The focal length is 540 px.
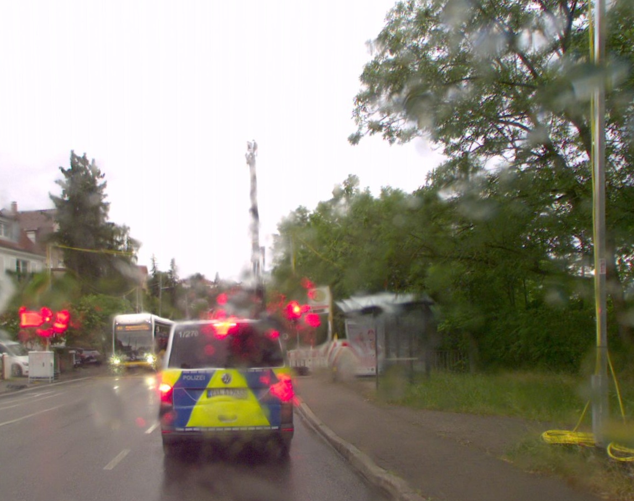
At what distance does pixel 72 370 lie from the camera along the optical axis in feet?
95.2

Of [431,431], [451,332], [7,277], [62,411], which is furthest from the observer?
[7,277]

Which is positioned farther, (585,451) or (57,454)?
(57,454)

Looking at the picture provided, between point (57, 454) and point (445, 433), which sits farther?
point (445, 433)

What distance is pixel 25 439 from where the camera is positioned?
7.83m

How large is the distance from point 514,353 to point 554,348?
1974mm

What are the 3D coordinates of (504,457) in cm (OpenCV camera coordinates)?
(214, 240, 657)

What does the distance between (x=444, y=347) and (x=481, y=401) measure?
1163cm

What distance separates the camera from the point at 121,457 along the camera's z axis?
6851mm

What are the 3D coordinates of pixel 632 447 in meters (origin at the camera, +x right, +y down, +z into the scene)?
(2.66, 1.72, 5.11)

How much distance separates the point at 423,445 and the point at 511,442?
1329mm

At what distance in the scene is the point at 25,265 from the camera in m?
37.5

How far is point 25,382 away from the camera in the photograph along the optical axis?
2025cm

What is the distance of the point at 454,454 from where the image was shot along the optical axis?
6.73 m

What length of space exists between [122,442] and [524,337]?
13255 millimetres

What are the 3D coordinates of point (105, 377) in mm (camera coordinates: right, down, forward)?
(-10342, 6009, 24238)

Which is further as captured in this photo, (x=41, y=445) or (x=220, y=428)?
(x=41, y=445)

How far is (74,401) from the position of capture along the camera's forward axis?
1390 cm

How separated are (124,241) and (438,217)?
51.4 m

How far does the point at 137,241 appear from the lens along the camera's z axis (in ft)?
205

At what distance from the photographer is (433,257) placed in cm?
1491

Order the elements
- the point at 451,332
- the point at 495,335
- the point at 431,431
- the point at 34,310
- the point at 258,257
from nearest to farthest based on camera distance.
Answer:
the point at 431,431 → the point at 495,335 → the point at 451,332 → the point at 34,310 → the point at 258,257

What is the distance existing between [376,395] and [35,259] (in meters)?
34.0
